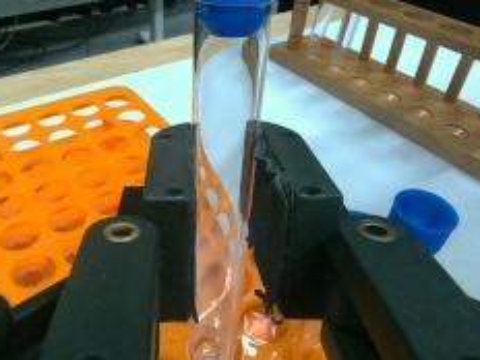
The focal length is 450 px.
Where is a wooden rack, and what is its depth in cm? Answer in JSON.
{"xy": [474, 135], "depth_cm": 33.4}
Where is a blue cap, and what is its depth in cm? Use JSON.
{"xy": [423, 212], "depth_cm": 12.1}
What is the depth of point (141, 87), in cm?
41.8
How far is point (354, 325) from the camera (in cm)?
7.1
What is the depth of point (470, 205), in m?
0.293
